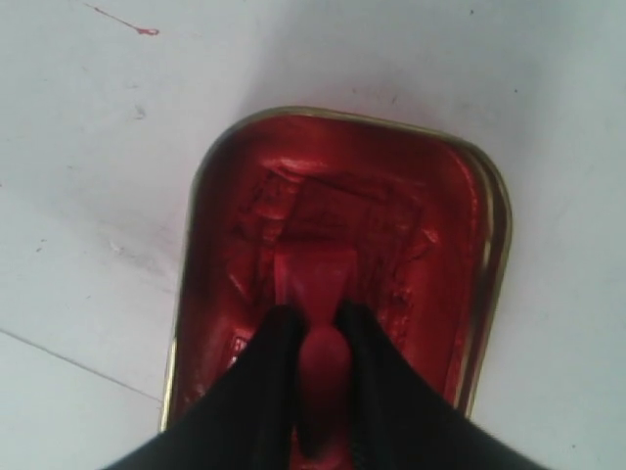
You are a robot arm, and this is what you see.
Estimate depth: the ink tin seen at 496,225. Looks like 5.4 inches.
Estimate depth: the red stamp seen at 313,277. Looks like 4.2 inches.
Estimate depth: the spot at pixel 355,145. Looks like 4.7 inches.
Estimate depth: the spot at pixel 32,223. Looks like 4.9 inches.
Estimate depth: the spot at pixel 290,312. Looks like 4.3 inches.
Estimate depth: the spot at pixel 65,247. Looks like 5.0 inches.
